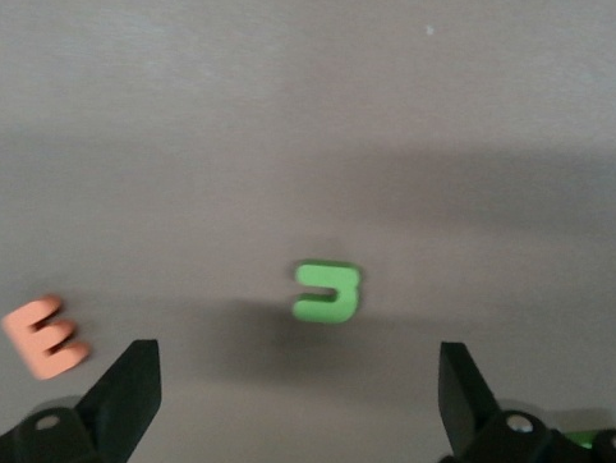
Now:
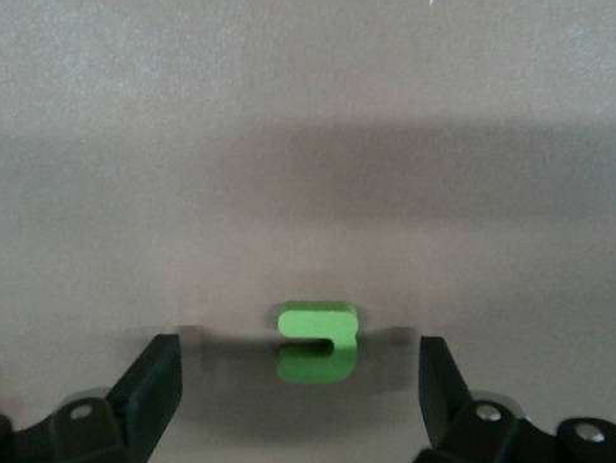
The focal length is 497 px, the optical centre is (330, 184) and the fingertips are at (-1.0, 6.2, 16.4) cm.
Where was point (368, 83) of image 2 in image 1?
[377, 93]
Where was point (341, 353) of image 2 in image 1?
[345, 300]
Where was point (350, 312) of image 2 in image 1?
[354, 269]
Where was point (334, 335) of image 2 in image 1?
[340, 286]
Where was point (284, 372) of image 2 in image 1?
[297, 312]
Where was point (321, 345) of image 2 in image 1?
[328, 294]
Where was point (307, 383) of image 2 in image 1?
[315, 322]
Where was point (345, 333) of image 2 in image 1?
[349, 285]
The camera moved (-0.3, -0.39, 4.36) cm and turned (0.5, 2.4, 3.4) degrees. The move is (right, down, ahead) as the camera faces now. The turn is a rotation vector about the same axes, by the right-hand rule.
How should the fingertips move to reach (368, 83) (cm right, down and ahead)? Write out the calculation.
Match in image 1: (377, 93)
Lens distortion: small
Corrected for the turn = (377, 93) rotated by (-0.5, -2.4, -3.4) degrees = (351, 96)
Disparity in x = 351 - 368 = -17 px
Pixels from centre = 351 - 330 = 21 px
Depth = (focal length * move right - pixels from centre * move ahead) / disparity = (497 * (-0.3) - 21 * 4.36) / (-17) = (-149.1 - 91.56) / (-17) = -240.66 / (-17) = 14.2 cm
Right of the camera = (x - centre x) * depth / focal length = (368 - 330) * 14.2 / 497 = 1.1 cm
Down from the camera = (y - centre y) * depth / focal length = (83 - 184) * 14.2 / 497 = -2.9 cm
From the fingertips = (right, down, depth) - fingertips = (1.1, -2.9, 14.2) - (-1.0, 6.2, 16.4) = (2.1, -9.1, -2.2) cm
Would closing now pinch that exact spot? no
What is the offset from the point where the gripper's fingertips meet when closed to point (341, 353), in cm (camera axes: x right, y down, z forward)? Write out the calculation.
Match in image 1: (345, 300)
Lens distortion: small
Corrected for the turn = (345, 300) rotated by (-0.5, -2.4, -3.4) degrees = (331, 304)
Disparity in y = 304 - 353 = -49 px
Pixels from centre = 304 - 184 = 120 px
Depth = (focal length * move down - pixels from centre * move ahead) / disparity = (497 * (-0.39) - 120 * 4.36) / (-49) = (-193.83 - 523.2) / (-49) = -717.03 / (-49) = 14.6 cm
Right of the camera = (x - centre x) * depth / focal length = (341 - 330) * 14.6 / 497 = 0.3 cm
Down from the camera = (y - centre y) * depth / focal length = (353 - 184) * 14.6 / 497 = 5.0 cm
From the fingertips = (right, down, depth) - fingertips = (0.3, 5.0, 14.6) - (-1.0, 6.2, 16.4) = (1.3, -1.2, -1.8) cm
Would closing now pinch that exact spot? maybe
